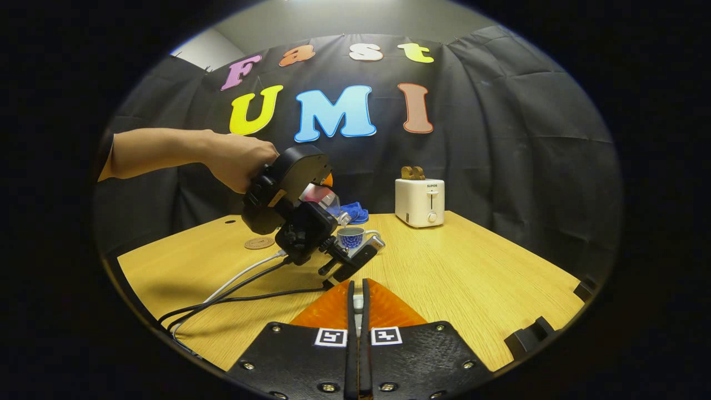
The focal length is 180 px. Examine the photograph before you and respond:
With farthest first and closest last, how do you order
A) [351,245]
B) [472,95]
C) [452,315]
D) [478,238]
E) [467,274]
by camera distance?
[472,95] → [478,238] → [351,245] → [467,274] → [452,315]

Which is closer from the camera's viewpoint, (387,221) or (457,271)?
(457,271)

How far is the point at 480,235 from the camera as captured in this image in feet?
1.37

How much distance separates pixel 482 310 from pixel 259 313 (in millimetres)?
311

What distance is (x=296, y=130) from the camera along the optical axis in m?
0.69

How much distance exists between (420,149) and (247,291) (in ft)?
2.67

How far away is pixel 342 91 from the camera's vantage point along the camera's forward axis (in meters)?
0.66

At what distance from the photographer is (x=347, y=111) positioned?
677mm

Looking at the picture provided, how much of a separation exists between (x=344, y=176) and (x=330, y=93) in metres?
0.46

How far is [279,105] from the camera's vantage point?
25.97 inches

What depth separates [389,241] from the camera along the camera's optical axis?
1.473ft

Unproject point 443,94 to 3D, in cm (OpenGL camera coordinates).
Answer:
(44.6, 64.0, -66.4)

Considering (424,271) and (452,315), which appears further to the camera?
(424,271)

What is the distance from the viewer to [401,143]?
0.71m

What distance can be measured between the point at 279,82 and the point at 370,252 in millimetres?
974

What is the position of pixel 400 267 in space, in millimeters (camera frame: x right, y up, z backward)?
(85, -138, -316)

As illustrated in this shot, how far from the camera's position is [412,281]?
26.2 centimetres
